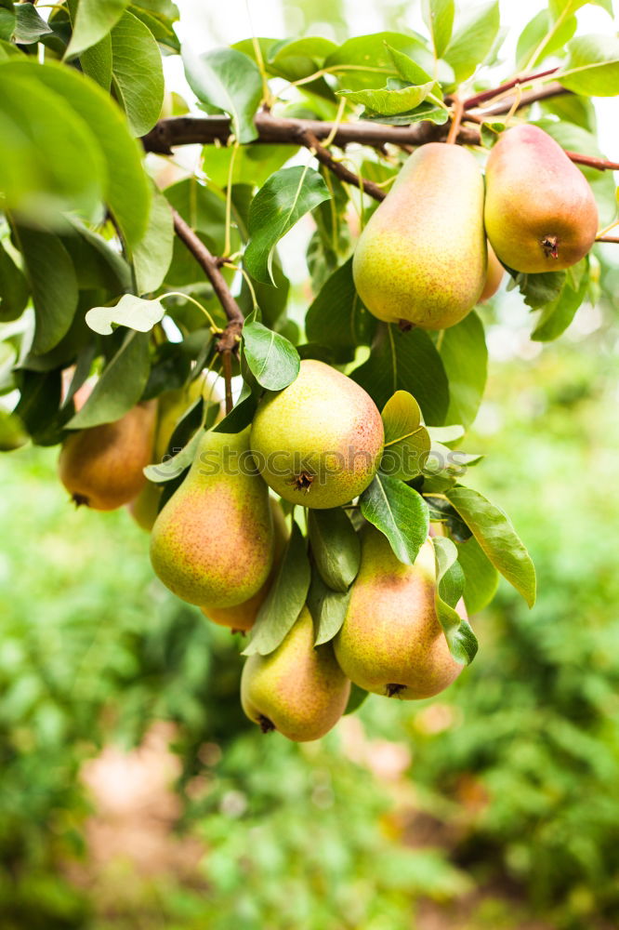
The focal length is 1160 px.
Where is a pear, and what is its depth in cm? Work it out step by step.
Position in the image: (425, 241)
Edges: (402, 325), (451, 146)
Size in the image = sqrt((451 - 402)^2 + (325 - 146)^2) = 186 px
Physical size ≈ 9.2 cm
Depth = focal length * physical size / size in the image = 1160 * 9.2 / 186 = 57.4 cm
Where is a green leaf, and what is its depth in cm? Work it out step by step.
Position in the image: (283, 598)
Edges: (261, 655), (300, 531)
Size in the image = sqrt((300 - 261)^2 + (655 - 531)^2) = 130 px
Physical size ≈ 6.6 cm
Depth = focal length * physical size / size in the image = 1160 * 6.6 / 130 = 58.9 cm
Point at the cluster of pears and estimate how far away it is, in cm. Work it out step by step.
Position in the image: (253, 541)
Edges: (150, 402), (417, 697)
Size in the image = sqrt((417 - 150)^2 + (697 - 402)^2) = 398 px
Physical size ≈ 19.7 cm
Depth = focal length * physical size / size in the image = 1160 * 19.7 / 398 = 57.4 cm
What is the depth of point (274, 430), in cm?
54.4
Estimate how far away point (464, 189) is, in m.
0.59
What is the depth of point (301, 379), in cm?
55.3
